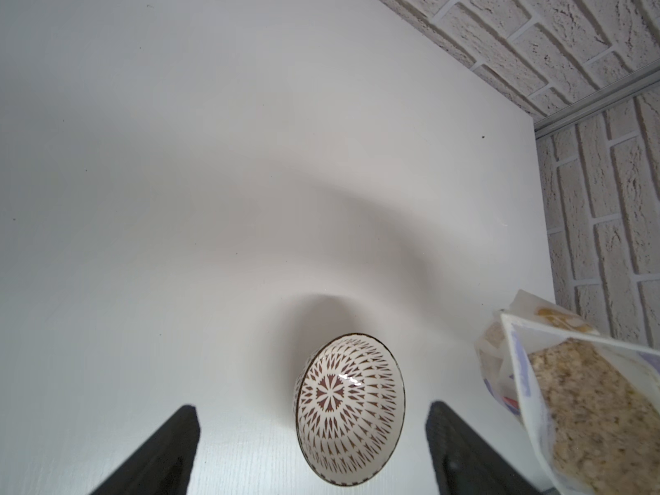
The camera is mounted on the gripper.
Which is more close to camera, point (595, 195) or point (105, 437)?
point (105, 437)
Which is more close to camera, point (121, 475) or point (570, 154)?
point (121, 475)
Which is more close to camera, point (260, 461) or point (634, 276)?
point (260, 461)
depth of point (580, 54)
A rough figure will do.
55 cm
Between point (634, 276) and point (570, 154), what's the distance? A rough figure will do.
28 cm
